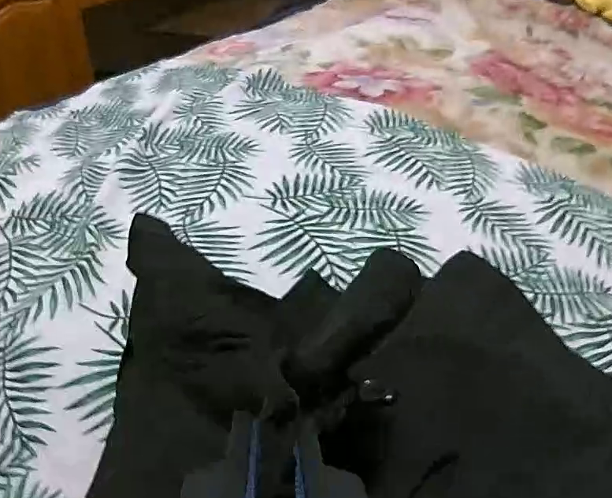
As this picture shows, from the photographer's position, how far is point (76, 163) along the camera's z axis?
20.78 inches

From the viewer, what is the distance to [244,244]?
1.370 ft

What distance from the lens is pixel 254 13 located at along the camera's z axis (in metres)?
1.379

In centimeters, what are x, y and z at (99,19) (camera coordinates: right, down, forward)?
(-59.4, -70.3, 123.5)

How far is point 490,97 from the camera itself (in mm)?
733

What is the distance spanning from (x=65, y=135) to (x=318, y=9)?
0.806 m

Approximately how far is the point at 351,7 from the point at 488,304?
42.91 inches

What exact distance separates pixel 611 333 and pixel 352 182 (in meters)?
0.296

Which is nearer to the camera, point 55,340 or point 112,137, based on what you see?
point 55,340

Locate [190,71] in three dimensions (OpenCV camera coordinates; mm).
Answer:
(-193, -310, 778)

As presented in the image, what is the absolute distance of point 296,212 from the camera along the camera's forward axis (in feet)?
1.505

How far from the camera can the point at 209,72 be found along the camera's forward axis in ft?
2.500

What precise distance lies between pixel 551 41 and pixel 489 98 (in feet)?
2.008

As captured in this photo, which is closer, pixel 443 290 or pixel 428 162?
pixel 443 290

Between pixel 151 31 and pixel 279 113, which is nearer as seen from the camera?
pixel 279 113

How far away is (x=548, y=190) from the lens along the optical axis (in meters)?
0.515

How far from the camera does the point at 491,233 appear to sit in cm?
44.6
